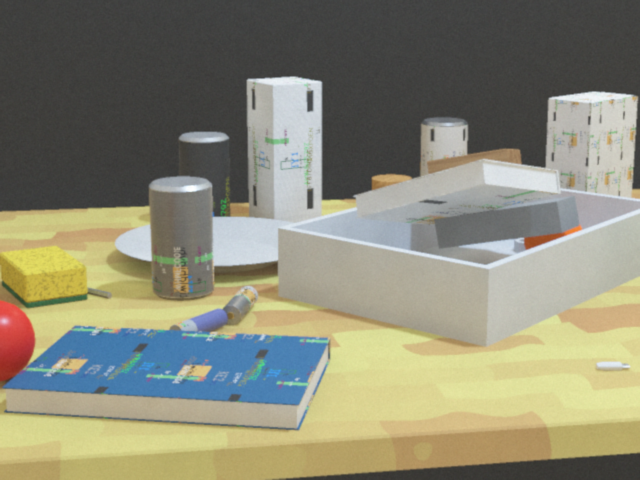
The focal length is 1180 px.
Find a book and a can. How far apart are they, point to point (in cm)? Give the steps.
Book: pixel (458, 192), depth: about 117.5 cm
Can: pixel (181, 238), depth: about 121.9 cm
Offset across the image: about 28.5 cm
Depth offset = 121.9 - 117.5 = 4.4 cm
Total distance = sqrt(offset across the image^2 + depth offset^2) = sqrt(28.5^2 + 4.4^2) = 28.8 cm
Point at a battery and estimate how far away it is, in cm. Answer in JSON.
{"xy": [203, 322], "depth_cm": 112.0}
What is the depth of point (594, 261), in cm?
123.8
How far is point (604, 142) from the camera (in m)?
1.458
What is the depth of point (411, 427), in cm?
90.7
